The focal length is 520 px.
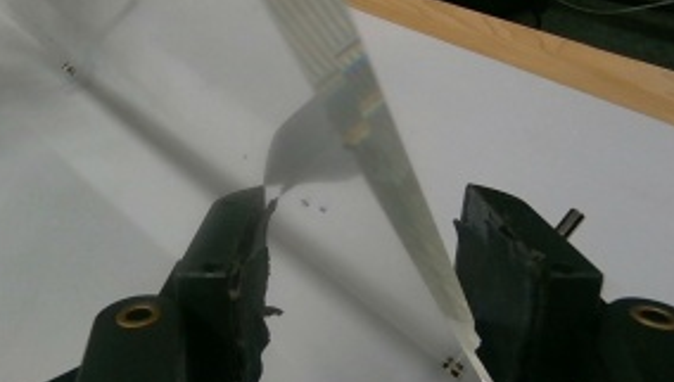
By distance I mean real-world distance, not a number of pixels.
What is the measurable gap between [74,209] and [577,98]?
280 mm

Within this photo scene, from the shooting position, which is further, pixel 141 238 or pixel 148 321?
pixel 141 238

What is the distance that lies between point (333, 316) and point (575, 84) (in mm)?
247

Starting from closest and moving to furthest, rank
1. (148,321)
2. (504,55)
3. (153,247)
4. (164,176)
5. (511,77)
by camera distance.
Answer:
(148,321), (153,247), (164,176), (511,77), (504,55)

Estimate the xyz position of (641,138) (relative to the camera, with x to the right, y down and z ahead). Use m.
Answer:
(0.156, -0.027, 0.272)

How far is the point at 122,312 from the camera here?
69 millimetres

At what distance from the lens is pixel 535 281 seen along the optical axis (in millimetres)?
74

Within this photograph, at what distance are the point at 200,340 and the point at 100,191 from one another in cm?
21.6

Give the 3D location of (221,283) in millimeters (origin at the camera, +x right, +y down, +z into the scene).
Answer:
(-16, 13, 71)

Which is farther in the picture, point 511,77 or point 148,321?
point 511,77

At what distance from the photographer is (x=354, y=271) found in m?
0.216

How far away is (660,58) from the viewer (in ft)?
5.022

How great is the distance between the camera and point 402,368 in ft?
0.604

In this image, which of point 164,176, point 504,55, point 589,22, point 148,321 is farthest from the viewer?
point 589,22

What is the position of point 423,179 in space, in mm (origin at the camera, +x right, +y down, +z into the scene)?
(42, -6, 258)

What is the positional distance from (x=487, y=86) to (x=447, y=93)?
0.025m

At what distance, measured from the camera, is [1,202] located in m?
0.258

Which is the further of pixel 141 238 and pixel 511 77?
pixel 511 77

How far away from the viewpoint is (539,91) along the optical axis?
30.9 centimetres

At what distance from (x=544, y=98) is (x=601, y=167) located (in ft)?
0.204

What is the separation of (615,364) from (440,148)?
216 mm

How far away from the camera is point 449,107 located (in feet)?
0.989

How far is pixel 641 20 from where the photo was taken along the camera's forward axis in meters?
1.698
